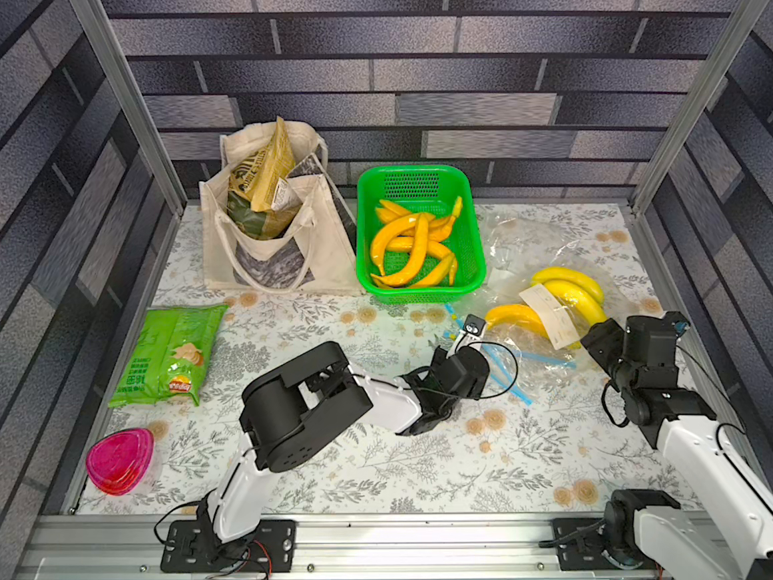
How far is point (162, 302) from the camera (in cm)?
104.7
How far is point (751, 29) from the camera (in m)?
0.896
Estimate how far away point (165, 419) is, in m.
0.891
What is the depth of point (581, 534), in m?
0.760
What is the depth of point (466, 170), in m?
1.212
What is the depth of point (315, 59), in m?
0.988
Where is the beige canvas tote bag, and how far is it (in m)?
(313, 252), 0.920 m
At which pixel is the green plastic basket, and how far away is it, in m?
(427, 190), 1.215 m
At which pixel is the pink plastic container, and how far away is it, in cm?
(118, 461), 74.0 cm
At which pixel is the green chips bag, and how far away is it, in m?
(172, 350), 0.905 m
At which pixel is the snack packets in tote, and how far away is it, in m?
(255, 176), 0.949 m
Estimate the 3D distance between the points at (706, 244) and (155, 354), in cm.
113.2
